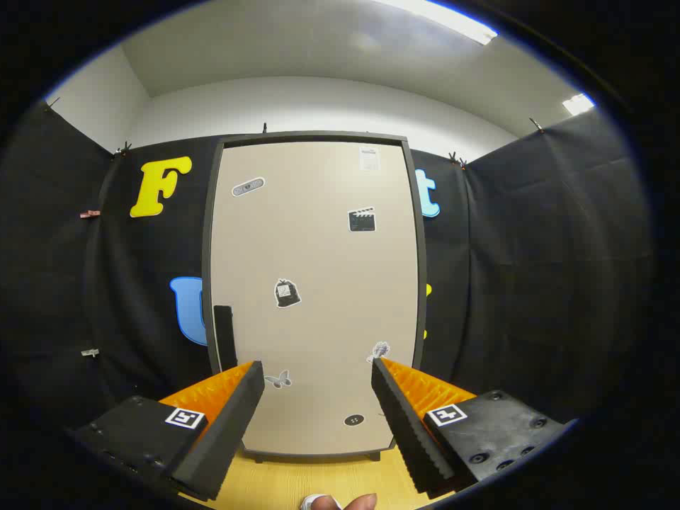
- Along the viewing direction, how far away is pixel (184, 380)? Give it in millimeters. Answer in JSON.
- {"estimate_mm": 621}
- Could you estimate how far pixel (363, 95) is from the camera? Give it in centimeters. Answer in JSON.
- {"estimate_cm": 109.5}
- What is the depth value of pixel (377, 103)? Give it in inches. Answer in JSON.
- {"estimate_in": 43.8}
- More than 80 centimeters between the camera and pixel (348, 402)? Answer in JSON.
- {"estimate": false}
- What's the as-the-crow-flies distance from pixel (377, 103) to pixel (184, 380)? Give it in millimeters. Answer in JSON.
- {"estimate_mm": 1890}
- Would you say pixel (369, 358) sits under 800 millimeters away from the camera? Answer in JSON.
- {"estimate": true}
